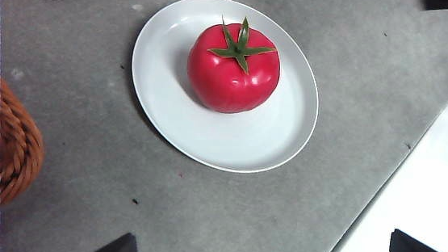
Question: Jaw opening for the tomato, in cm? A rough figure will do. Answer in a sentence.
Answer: In reality, the tomato is 8 centimetres wide.

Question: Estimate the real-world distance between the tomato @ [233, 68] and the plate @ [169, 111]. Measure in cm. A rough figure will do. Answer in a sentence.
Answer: A string stretched from the tomato to the plate would measure 7 centimetres.

